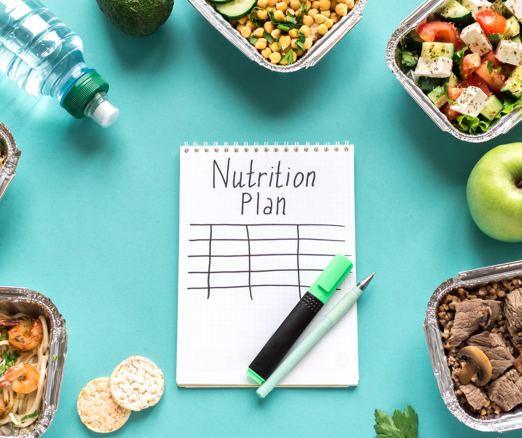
1. How wide does the spiral notebook measure?
A) 15 cm
B) 7 cm
C) 32 cm
A
2. How long would a straight line from the highlighter cap at (331, 277) to the green highlighter marker at (298, 319) be?
4 cm
3. Let me know the length of the ballpoint pen.
A) 7 cm
B) 14 cm
B
4. wondering how long the highlighter cap at (331, 277) is
A) 4 cm
B) 8 cm
C) 12 cm
D) 6 cm
A
5. Longest visible extent of the green highlighter marker at (298, 319)?
A) 7 cm
B) 13 cm
C) 38 cm
D) 22 cm
B
6. How far should the jaws open to grab the puffed rice cake at (100, 407)?
A) 4 cm
B) 17 cm
C) 9 cm
D) 33 cm
A
7. Width of the highlighter cap at (331, 277) please.
2 cm
